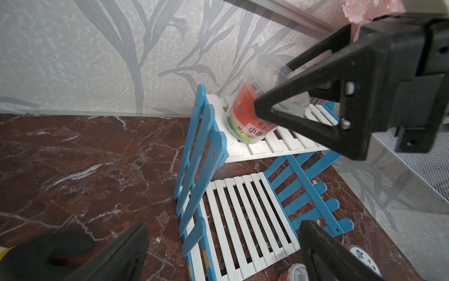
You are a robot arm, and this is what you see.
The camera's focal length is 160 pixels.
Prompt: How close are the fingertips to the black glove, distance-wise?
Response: about 13.1 inches

